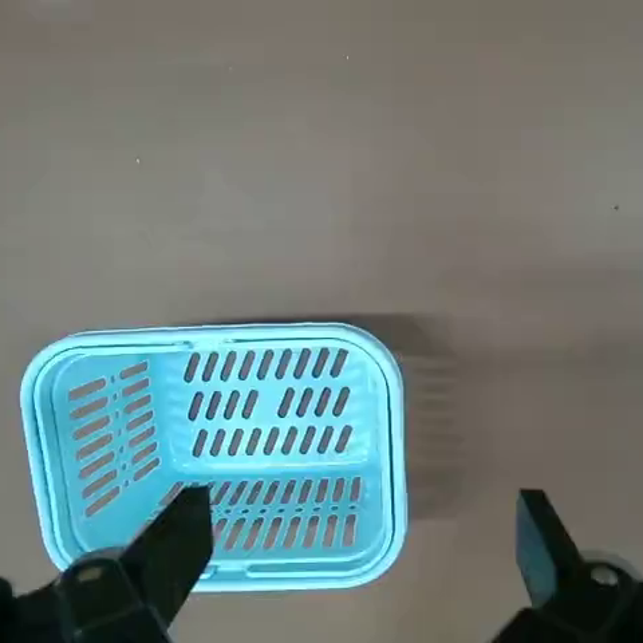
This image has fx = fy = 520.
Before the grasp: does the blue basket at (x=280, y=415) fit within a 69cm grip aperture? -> Yep
